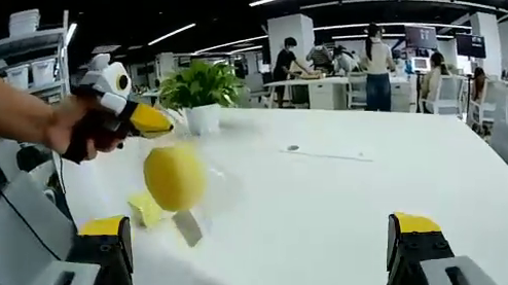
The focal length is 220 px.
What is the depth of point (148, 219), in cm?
32.9
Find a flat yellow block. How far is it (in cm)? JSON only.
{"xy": [145, 208], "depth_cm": 32.9}
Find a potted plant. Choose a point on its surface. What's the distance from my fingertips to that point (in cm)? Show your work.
Where the fingertips would meet: at (277, 212), depth ≈ 12.8 cm
Potted plant: at (200, 86), depth ≈ 83.0 cm
Forward = object depth − fingertip depth = 83.0 − 12.8 = 70.2 cm
Right of the fingertips ≈ -24.7 cm
Down from the fingertips ≈ -20.1 cm
Straight-line distance = √(forward² + right² + down²) = √(70.2² + (-24.7)² + (-20.1)²) = 77.1 cm
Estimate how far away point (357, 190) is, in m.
0.383
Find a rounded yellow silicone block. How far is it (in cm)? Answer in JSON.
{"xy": [173, 177], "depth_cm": 20.2}
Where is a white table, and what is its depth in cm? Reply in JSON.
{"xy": [340, 189], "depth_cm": 40.1}
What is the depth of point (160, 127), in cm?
23.2
